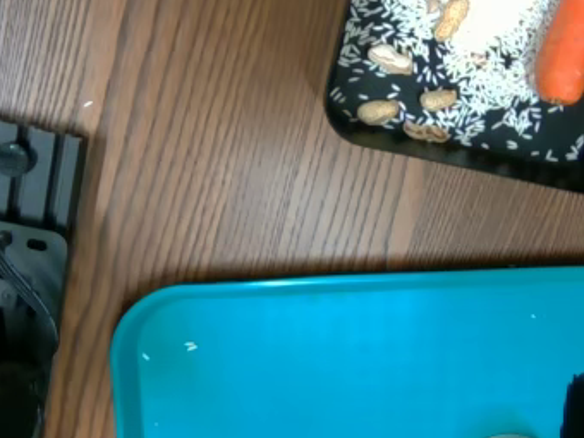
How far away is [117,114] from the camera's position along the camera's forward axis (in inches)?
12.69

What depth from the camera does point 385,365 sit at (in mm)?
378

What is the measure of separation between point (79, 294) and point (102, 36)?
15.6 cm

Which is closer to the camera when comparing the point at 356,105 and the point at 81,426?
the point at 356,105

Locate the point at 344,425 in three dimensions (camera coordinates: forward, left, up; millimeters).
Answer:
(388, -36, -141)

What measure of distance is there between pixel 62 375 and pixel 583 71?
1.195 feet

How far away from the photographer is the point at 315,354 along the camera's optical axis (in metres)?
0.37

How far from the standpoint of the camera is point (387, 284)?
1.179ft

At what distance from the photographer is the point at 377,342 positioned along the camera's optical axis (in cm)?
37.3

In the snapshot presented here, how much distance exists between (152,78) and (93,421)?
0.23m

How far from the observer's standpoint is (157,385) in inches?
14.55

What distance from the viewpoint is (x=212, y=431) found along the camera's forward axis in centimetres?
38.1

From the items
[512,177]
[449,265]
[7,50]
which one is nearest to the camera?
[7,50]

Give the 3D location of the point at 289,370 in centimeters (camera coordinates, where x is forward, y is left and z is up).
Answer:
(37.4, 0.1, -10.0)

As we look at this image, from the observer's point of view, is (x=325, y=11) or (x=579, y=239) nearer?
(x=325, y=11)

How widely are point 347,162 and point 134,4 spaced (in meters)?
0.15

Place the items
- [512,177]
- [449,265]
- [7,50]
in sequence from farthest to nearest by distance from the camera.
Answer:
[449,265] → [512,177] → [7,50]

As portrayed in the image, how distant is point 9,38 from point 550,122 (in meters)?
0.32

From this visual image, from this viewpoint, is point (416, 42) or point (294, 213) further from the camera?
point (294, 213)

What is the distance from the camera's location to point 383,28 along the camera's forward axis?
1.042ft

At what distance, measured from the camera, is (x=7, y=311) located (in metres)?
0.32

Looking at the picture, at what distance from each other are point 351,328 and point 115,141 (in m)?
0.19

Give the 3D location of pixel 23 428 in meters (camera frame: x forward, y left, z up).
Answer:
(0.095, 0.045, -0.035)
